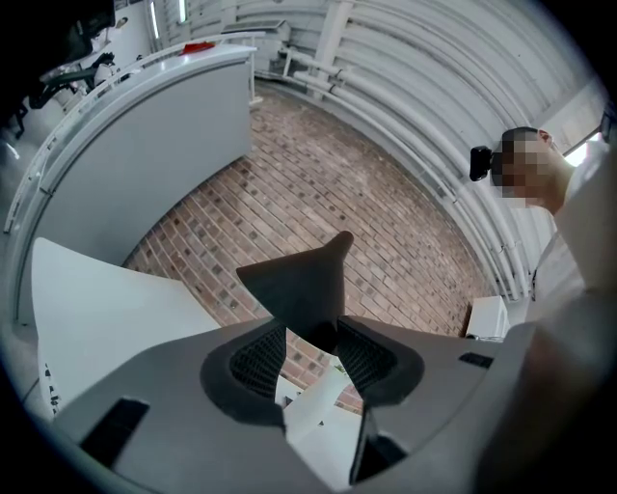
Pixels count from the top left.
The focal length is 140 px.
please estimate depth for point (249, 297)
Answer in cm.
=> Close to 60.0cm.
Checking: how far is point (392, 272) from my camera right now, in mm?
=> Maybe 784mm.
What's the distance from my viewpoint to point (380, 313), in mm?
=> 698mm from the camera.
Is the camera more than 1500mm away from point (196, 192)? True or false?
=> false
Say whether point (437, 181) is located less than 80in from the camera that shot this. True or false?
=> true
